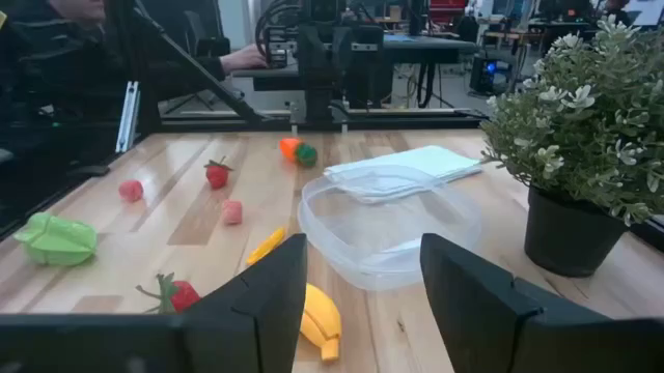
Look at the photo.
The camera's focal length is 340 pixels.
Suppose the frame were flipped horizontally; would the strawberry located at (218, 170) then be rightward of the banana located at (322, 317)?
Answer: yes
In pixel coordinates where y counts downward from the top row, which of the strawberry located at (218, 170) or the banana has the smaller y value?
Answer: the strawberry
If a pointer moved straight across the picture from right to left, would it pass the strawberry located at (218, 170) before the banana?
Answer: no
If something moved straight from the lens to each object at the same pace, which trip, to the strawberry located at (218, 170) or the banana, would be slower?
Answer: the strawberry
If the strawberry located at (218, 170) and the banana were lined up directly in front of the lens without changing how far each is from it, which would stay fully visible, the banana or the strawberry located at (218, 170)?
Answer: the banana
